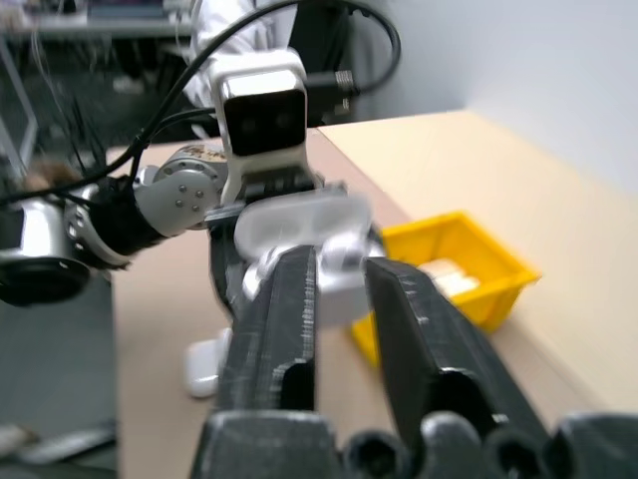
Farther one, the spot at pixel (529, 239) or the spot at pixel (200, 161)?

The spot at pixel (529, 239).

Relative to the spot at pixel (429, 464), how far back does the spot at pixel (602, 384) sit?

31.2 centimetres.

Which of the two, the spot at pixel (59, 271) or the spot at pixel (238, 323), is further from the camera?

The spot at pixel (59, 271).

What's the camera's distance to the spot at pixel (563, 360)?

37.8 centimetres.

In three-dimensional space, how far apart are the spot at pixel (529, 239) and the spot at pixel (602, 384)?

23.1 centimetres.

